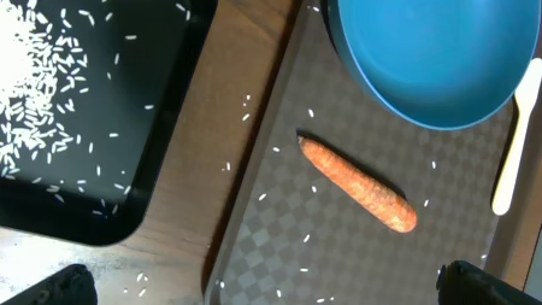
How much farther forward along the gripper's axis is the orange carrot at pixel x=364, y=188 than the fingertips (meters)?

Close to 0.207 meters.

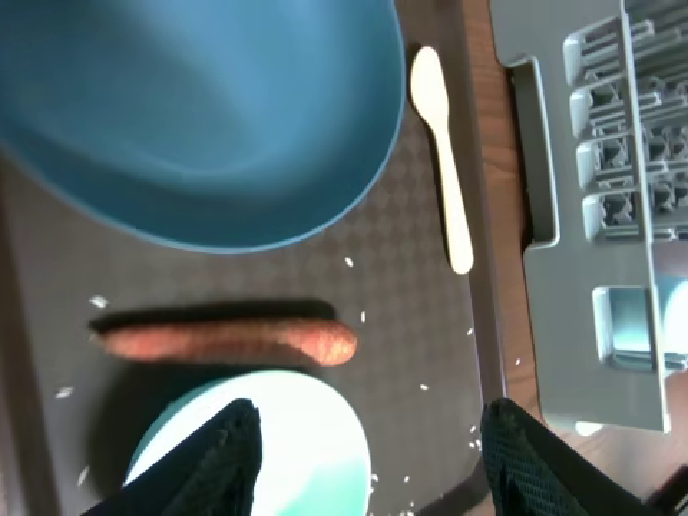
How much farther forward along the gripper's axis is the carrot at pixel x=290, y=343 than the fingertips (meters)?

Close to 0.130 meters.

